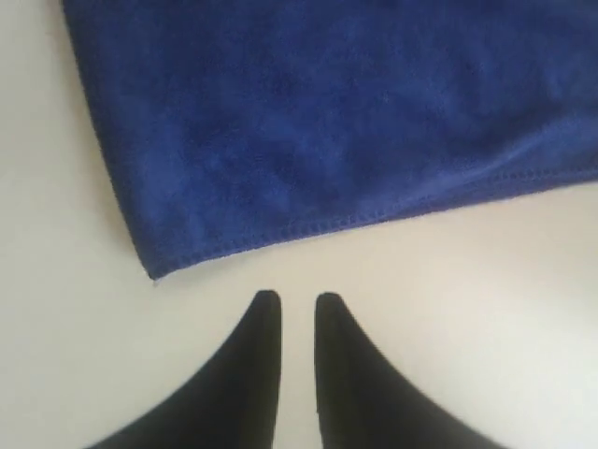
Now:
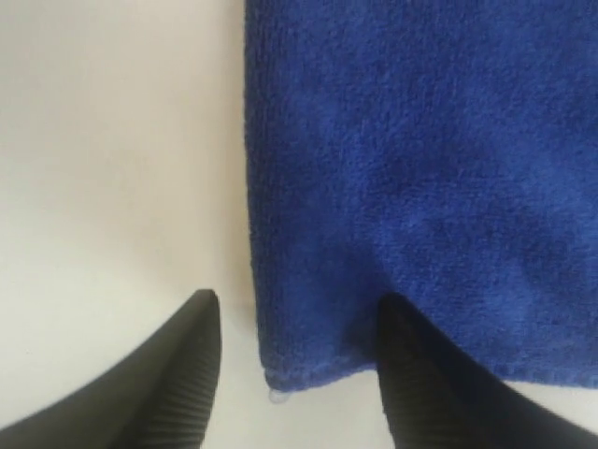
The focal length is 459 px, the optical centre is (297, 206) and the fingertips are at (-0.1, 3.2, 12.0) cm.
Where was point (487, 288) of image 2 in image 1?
[262, 189]
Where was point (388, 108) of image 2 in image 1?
[178, 99]
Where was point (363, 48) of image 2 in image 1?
[154, 67]
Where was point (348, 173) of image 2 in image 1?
[167, 140]
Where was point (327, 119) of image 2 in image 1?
[144, 109]
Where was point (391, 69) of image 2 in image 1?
[174, 77]
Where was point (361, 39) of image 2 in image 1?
[151, 62]
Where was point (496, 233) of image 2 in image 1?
[258, 157]
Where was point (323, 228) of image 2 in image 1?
[160, 175]
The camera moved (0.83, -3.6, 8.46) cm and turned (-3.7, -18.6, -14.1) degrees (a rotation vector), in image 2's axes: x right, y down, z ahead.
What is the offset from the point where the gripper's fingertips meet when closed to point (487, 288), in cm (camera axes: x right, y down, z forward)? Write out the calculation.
Match in image 1: (262, 189)
Lens distortion: small
With the camera's turn undone = (262, 189) rotated by (3.7, 18.6, 14.1) degrees = (421, 169)
Disparity in y = 169 - 288 = -119 px
Pixels from centre = 169 - 206 = -37 px
Depth = (focal length · move down - pixels from centre · move ahead) / disparity = (459 · (-3.6) - (-37) · 8.46) / (-119) = (-1652.4 - (-313.02)) / (-119) = -1339.38 / (-119) = 11.3 cm
Right of the camera = (x - centre x) · depth / focal length = (487 - 297) · 11.3 / 459 = 4.7 cm
Down from the camera = (y - centre y) · depth / focal length = (288 - 206) · 11.3 / 459 = 2.0 cm
From the fingertips = (right, down, depth) - fingertips = (4.7, 2.0, 11.3) - (-0.1, 3.2, 12.0) = (4.8, -1.2, -0.7) cm
Between the fingers? maybe
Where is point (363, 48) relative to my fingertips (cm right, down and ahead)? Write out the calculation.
Match in image 1: (154, 67)
Lens distortion: small, but the shift is too small to rely on once the turn is undone
Depth ≈ 10.5 cm
Right of the camera = (x - centre x) · depth / focal length = (363 - 297) · 10.5 / 459 = 1.5 cm
Down from the camera = (y - centre y) · depth / focal length = (48 - 206) · 10.5 / 459 = -3.6 cm
From the fingertips = (right, down, depth) - fingertips = (1.5, -3.6, 10.5) - (-0.1, 3.2, 12.0) = (1.6, -6.8, -1.5) cm
Between the fingers? no
